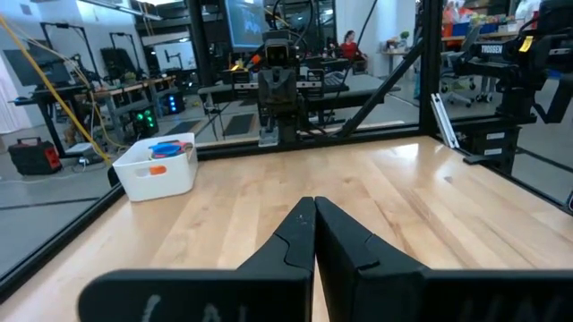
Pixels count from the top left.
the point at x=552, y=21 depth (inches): 26.0
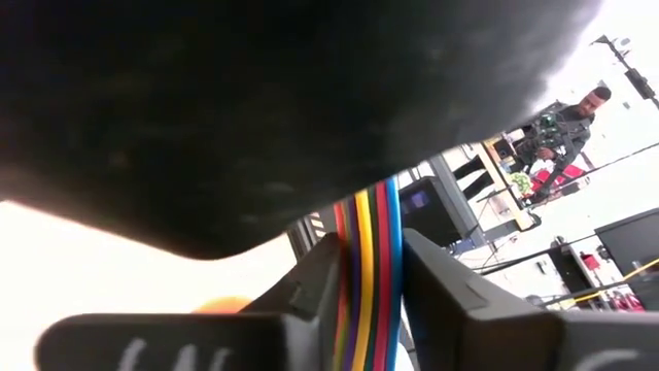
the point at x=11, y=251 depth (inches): 7.0
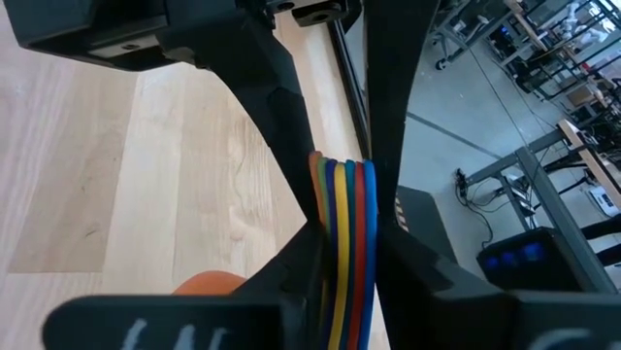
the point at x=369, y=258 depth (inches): 3.6
